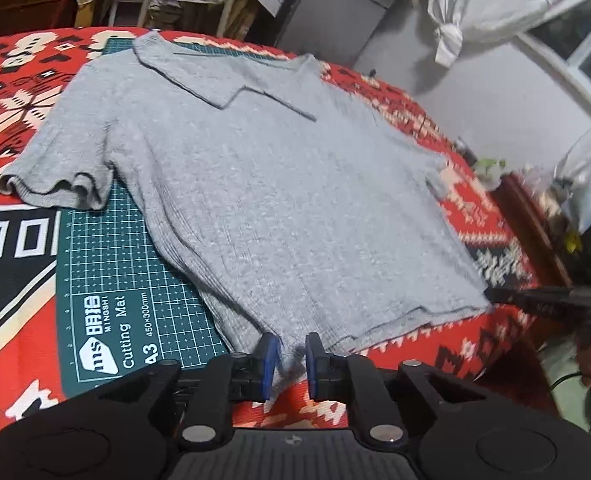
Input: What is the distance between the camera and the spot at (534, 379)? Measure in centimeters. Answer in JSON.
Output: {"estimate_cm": 27.2}
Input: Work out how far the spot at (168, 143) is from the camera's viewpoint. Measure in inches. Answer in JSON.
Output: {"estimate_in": 9.6}
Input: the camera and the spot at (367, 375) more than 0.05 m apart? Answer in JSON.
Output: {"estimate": true}
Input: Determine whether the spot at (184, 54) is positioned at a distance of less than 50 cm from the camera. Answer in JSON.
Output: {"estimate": true}
